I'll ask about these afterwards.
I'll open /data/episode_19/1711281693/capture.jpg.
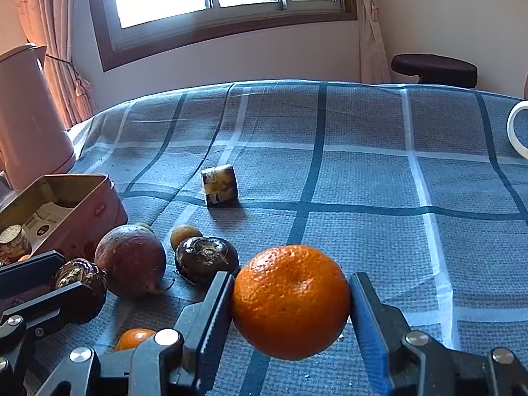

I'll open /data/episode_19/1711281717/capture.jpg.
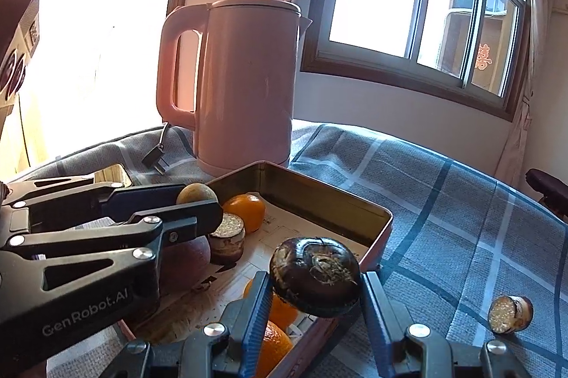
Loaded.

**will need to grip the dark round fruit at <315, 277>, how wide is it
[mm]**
About 39 millimetres across.

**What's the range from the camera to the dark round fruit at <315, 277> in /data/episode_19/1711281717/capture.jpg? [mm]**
Maybe 107 millimetres.

